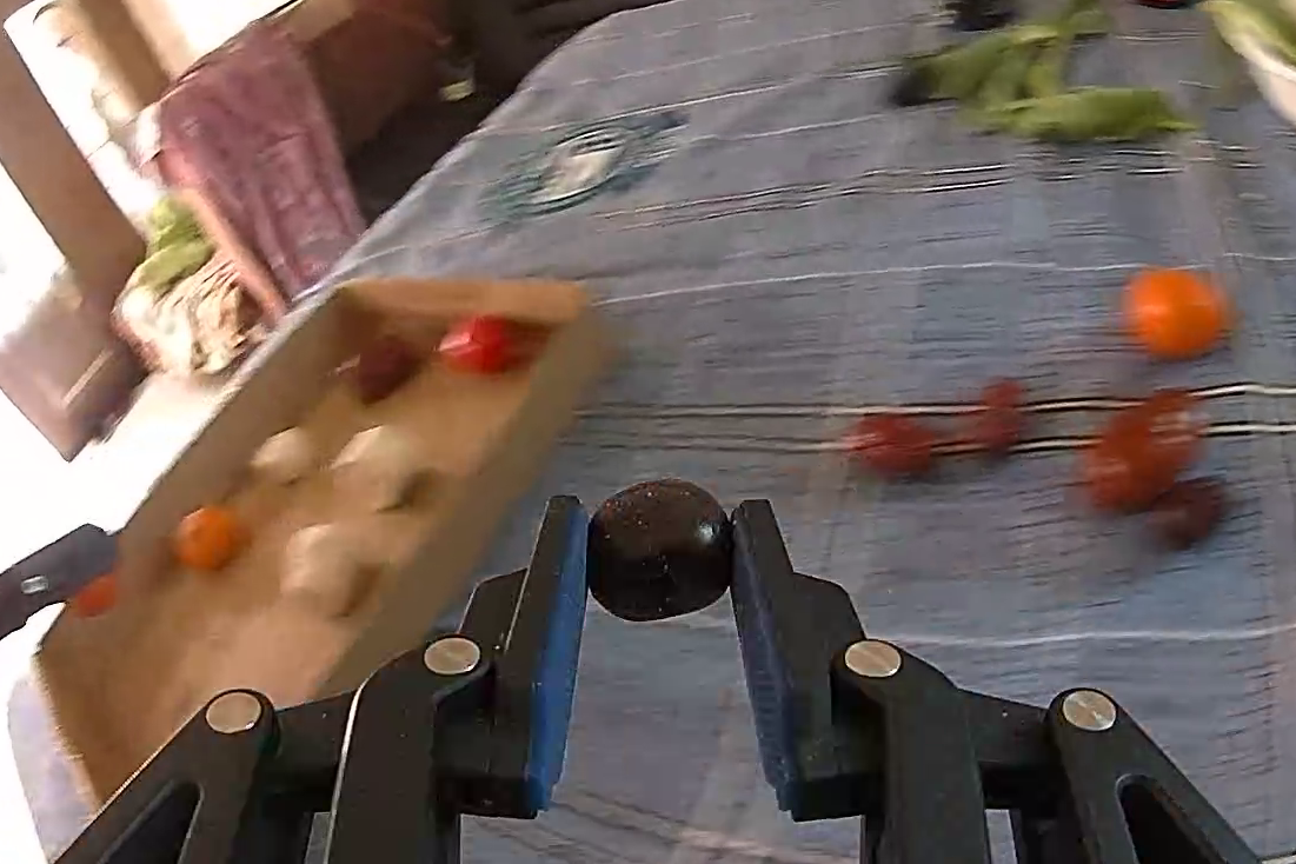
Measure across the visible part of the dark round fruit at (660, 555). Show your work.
Real size ≈ 2.5 cm
Opposite edges: (660, 480), (660, 618)
Size in the image = 618 - 480 = 138 px
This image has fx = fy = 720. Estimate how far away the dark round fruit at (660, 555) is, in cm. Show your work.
Depth = focal length * real size / size in the image = 720 * 2.5 / 138 = 13.0 cm
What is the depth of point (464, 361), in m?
0.339
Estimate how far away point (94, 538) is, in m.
0.184
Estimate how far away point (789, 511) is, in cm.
23.3
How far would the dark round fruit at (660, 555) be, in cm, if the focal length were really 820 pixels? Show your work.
Depth = focal length * real size / size in the image = 820 * 2.5 / 138 = 14.9 cm
